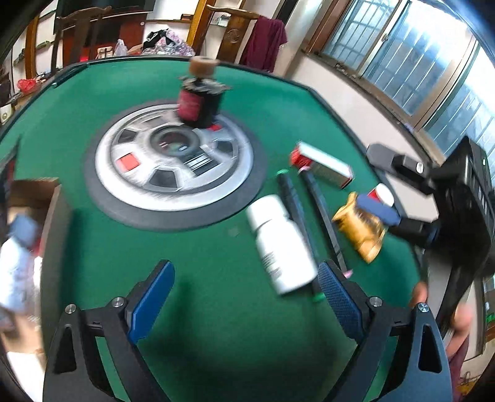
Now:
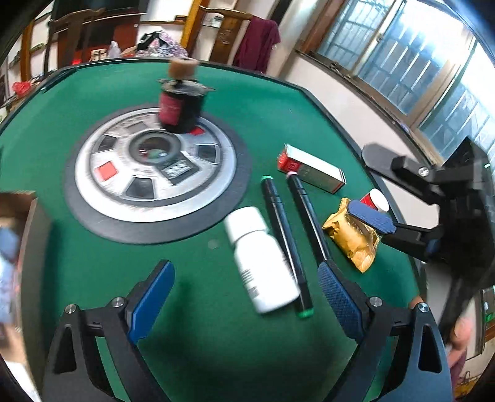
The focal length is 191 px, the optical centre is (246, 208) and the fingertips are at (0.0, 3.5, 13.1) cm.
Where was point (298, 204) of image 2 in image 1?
[309, 198]
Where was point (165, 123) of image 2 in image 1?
[185, 119]
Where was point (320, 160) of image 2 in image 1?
[330, 157]
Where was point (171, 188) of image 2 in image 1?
[192, 179]
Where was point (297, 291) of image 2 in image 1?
[314, 274]
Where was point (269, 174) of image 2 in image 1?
[284, 169]
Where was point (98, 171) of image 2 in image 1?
[120, 162]
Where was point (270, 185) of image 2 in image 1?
[285, 179]
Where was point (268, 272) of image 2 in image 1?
[287, 256]
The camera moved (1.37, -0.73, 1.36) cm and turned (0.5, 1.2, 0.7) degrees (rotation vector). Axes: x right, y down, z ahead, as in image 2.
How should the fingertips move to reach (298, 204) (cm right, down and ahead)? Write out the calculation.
Same point in image 1: (309, 198)
Lens distortion: small
With the camera's turn undone = (309, 198) rotated by (-0.5, -1.2, -0.7) degrees = (304, 199)
Disparity in x = 304 - 298 = 6 px, too small to triangulate
Depth ≈ 20.8 cm
Right of the camera = (x - centre x) × depth / focal length = (298 - 246) × 20.8 / 191 = 5.7 cm
Down from the camera = (y - centre y) × depth / focal length = (204 - 208) × 20.8 / 191 = -0.4 cm
From the fingertips = (right, down, depth) - fingertips = (5.7, -0.4, 20.8) - (0.0, 3.5, 13.1) = (5.7, -3.9, 7.7) cm
Between the fingers? no
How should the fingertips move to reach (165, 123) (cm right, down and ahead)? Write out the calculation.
Same point in image 1: (185, 119)
Lens distortion: too large to triangulate
Depth ≈ 20.5 cm
Right of the camera ≈ -10.1 cm
Down from the camera ≈ -10.5 cm
From the fingertips = (right, down, depth) - fingertips = (-10.1, -10.5, 20.5) - (0.0, 3.5, 13.1) = (-10.1, -14.0, 7.4) cm
Between the fingers? no
